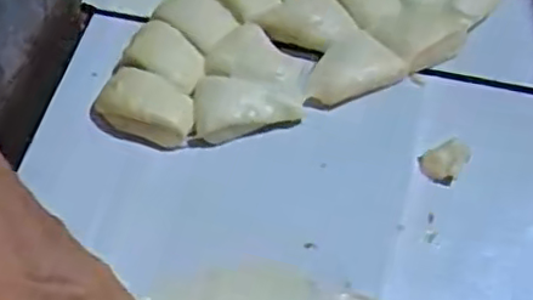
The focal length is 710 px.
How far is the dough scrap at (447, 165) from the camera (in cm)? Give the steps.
Edge pixels: (457, 138), (429, 179)
Real size ≈ 2.8 cm
Size in pixels = √((457 − 429)² + (179 − 138)²) = 50 px
Depth = focal length × real size / size in pixels = 710 × 2.8 / 50 = 39.8 cm
